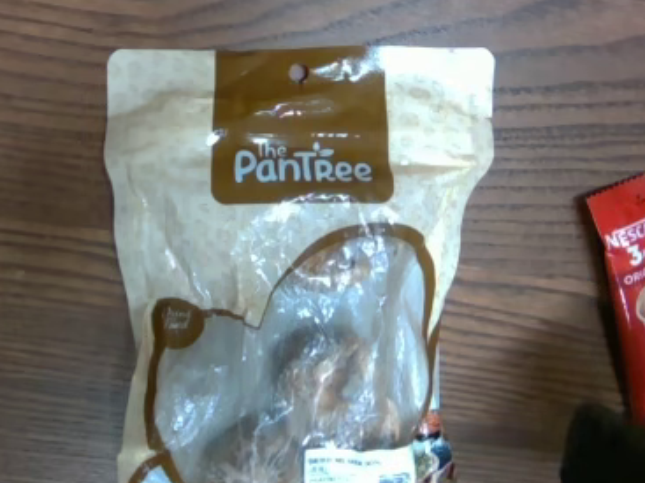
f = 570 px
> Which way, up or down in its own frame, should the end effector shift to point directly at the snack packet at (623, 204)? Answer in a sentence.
In the gripper's frame, the vertical direction toward the snack packet at (623, 204) is down.
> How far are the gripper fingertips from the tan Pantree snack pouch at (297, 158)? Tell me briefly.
My estimate: 140 millimetres.
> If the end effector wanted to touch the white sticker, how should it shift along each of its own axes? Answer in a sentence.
The white sticker is 44 millimetres right, 123 millimetres down and 95 millimetres forward.
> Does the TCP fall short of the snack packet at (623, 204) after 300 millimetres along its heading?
No
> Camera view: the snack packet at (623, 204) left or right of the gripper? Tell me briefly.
Right, as far as I can tell.
